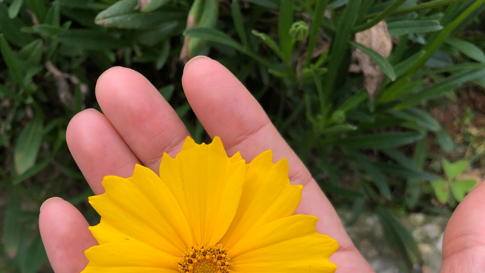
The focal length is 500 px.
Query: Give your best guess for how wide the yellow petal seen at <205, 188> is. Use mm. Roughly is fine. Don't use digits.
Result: seventeen millimetres
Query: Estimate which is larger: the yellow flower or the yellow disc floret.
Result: the yellow flower
